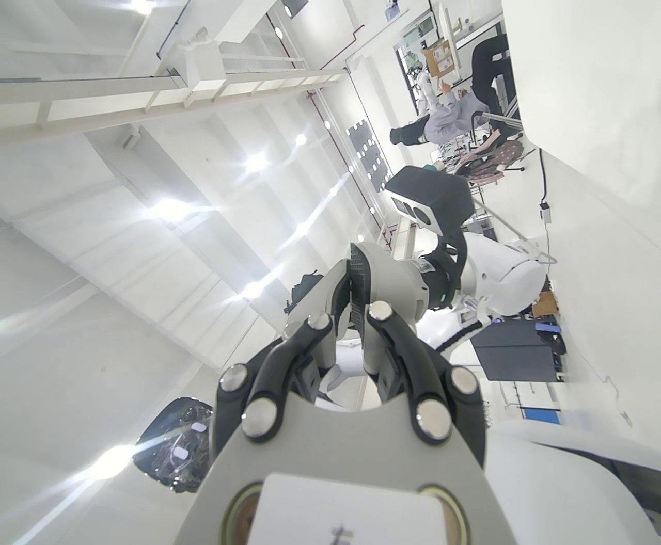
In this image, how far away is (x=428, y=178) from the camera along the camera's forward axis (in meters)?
0.181

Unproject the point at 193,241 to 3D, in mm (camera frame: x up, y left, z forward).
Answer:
(288, 3340, 4887)

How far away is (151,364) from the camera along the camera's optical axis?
451.6 centimetres

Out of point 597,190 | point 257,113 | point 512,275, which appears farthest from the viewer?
point 257,113

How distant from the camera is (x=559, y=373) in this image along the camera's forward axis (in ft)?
14.409

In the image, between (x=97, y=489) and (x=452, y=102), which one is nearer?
(x=452, y=102)

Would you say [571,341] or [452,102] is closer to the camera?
[452,102]

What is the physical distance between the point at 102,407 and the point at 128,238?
2.905 metres

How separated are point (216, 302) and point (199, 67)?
4.743m

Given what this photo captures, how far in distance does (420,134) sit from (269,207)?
4.393 metres

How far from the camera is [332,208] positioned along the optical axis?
7.204 meters

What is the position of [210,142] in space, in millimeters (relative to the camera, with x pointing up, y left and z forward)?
(2499, 3106, 5089)

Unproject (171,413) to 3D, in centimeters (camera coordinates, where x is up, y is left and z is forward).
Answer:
(-40.4, 45.6, 58.7)

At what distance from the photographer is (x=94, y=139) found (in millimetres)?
4265

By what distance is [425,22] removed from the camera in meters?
5.097

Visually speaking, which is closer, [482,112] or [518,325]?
[482,112]

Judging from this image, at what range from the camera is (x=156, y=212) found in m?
4.607

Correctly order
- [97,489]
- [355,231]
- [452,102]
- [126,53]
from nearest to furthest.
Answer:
[452,102]
[97,489]
[126,53]
[355,231]

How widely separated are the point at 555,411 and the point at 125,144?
10.617 m

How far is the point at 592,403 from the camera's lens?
3160 millimetres

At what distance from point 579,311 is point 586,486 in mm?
3608

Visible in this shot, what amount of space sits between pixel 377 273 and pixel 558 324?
5136mm

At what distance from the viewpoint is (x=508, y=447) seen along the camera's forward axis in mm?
265
